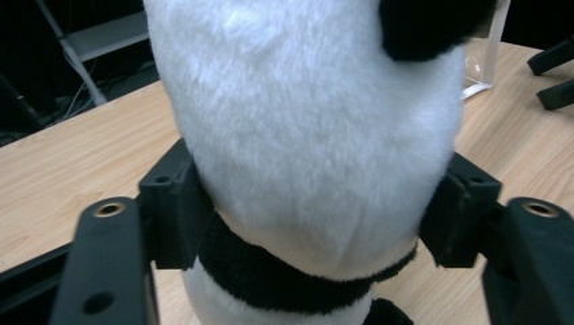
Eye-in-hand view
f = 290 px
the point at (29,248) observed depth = 9.8 inches
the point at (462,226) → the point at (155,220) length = 3.1 inches
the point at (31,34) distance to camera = 59.9 inches
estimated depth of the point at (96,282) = 2.0 inches
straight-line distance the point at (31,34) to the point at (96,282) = 81.9 inches
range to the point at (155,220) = 2.9 inches
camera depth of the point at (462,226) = 3.0 inches
